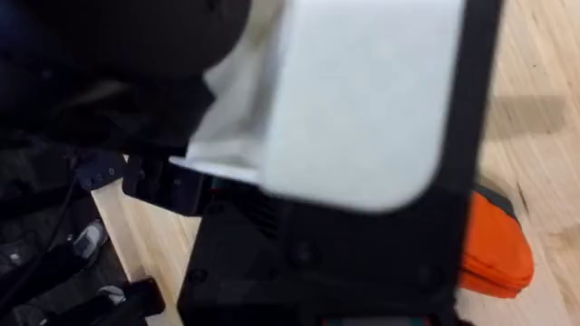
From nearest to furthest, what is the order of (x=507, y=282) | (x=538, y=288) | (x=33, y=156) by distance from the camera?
1. (x=507, y=282)
2. (x=538, y=288)
3. (x=33, y=156)

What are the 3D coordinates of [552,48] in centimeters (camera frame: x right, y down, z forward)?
(20.3, -8.6, 26.0)

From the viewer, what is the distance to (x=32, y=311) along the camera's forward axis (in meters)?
1.755

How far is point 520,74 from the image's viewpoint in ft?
0.882

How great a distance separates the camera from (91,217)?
1.563m

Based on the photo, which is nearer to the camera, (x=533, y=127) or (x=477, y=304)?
(x=533, y=127)

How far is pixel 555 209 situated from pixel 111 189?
0.463 metres

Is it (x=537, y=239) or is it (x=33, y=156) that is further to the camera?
(x=33, y=156)

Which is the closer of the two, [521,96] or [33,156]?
[521,96]

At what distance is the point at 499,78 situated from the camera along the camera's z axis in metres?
0.273

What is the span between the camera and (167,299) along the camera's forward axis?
1.348 ft

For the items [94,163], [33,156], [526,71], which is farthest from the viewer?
[33,156]

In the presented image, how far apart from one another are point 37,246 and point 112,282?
491mm

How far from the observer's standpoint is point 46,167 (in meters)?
1.611

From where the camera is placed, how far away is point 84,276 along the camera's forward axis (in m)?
1.635

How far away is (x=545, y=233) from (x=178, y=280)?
38.1 centimetres

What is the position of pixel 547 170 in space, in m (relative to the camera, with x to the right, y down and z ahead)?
(0.209, 0.011, 0.273)

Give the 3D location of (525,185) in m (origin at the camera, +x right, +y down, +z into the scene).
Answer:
(0.195, 0.023, 0.279)

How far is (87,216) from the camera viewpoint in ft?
5.154

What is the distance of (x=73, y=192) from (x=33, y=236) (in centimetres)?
169.3

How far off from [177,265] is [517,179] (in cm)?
36.7

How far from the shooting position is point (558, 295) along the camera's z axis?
0.284 metres

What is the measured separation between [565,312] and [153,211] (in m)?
0.422
